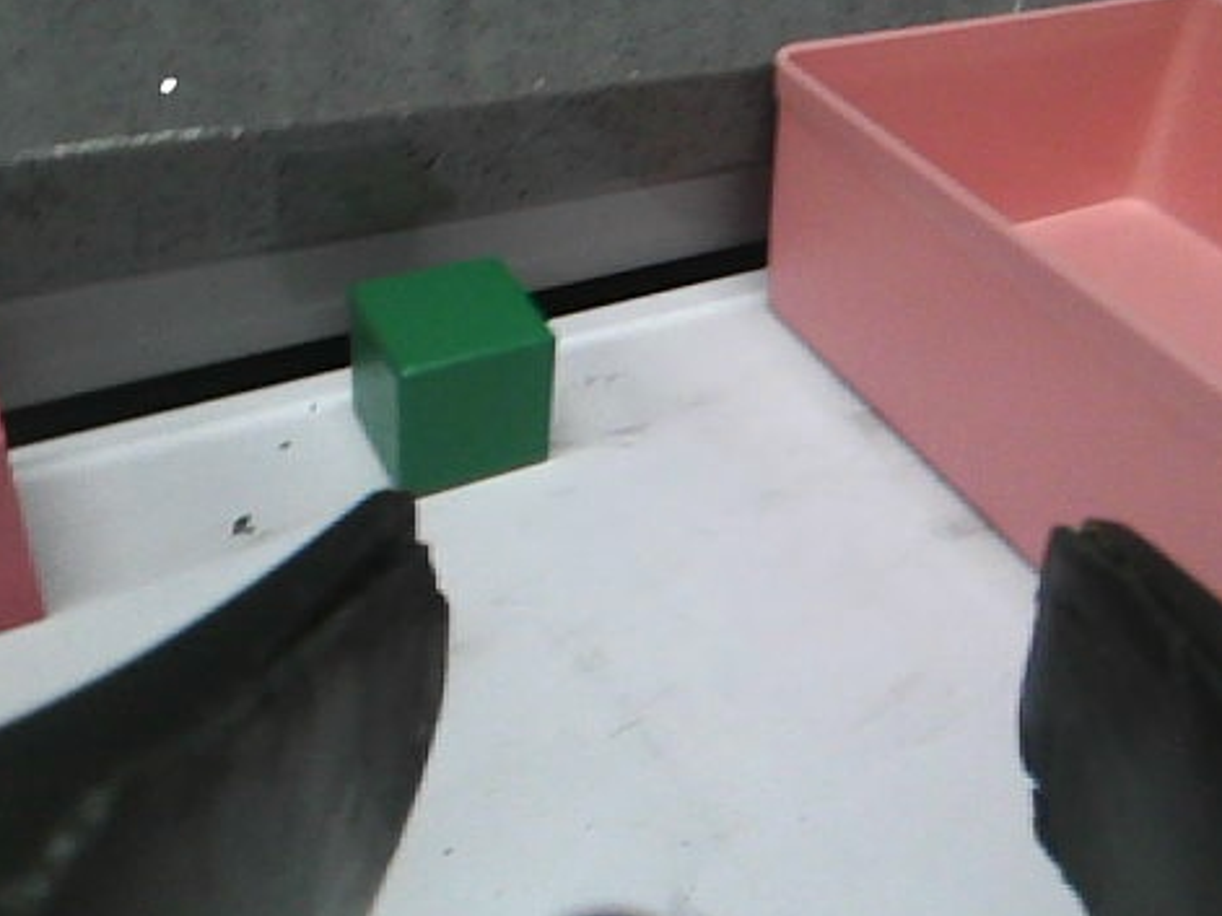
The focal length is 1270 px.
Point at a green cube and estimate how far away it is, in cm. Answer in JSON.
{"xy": [452, 346], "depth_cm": 37.3}
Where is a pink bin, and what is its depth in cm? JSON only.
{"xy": [1166, 271], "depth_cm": 55.6}
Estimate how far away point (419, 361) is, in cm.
36.5
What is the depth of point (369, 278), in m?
0.421
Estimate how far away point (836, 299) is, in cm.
44.4
